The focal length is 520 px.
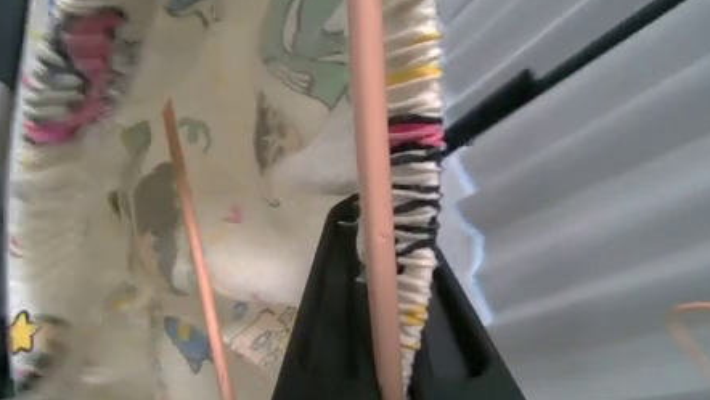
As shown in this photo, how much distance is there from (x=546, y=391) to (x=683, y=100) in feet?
2.49

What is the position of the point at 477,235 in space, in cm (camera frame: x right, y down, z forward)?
(38.3, 11.2, 165.6)

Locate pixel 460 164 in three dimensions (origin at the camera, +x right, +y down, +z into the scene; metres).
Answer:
(0.345, -0.116, 1.756)

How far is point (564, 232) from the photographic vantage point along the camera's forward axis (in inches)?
55.11

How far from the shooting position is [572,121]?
145.3 centimetres

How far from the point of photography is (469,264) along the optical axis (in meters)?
1.60

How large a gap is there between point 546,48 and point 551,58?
0.129 feet

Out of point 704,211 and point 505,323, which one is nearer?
point 704,211

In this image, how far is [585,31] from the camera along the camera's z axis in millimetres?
1473

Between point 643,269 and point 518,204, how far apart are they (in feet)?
1.38

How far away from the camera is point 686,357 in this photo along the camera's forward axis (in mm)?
1072

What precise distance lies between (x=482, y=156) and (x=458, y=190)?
0.435 ft

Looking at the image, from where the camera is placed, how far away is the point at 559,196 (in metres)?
1.45

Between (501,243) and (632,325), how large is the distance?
0.47 metres

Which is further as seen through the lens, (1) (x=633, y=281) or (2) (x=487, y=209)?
(2) (x=487, y=209)

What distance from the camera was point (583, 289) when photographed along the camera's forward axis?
1.30 m

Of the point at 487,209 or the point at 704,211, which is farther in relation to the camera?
the point at 487,209

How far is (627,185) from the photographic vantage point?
128.8 cm

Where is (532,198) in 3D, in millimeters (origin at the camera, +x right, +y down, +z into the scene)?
(503, -3, 1514)

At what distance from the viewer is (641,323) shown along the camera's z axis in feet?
3.83

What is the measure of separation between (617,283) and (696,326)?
0.19m
